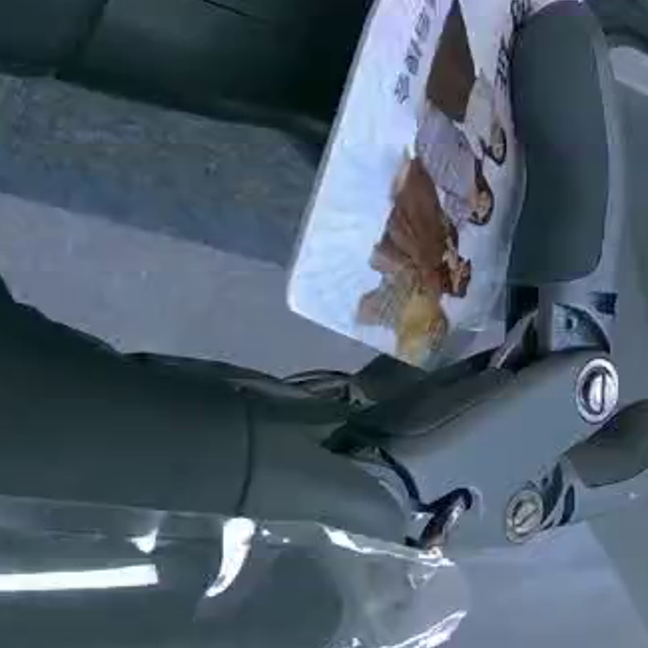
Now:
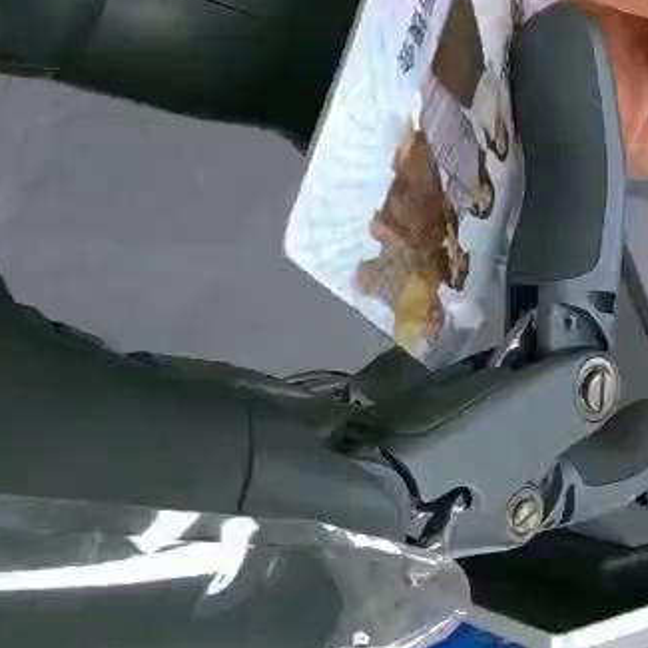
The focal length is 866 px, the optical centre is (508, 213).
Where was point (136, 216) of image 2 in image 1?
[272, 368]
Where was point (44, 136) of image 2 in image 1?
[203, 288]
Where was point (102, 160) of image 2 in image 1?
[252, 314]
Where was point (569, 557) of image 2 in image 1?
out of view
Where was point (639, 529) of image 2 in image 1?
out of view
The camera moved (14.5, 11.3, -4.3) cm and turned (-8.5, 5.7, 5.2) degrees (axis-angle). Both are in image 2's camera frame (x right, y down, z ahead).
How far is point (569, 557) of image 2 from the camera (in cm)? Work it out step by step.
Same point in image 1: out of view, so can't triangulate
Depth by eye ≈ 88.4 cm
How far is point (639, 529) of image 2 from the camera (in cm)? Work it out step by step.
Same point in image 1: out of view, so can't triangulate
Depth by eye ≈ 93.6 cm
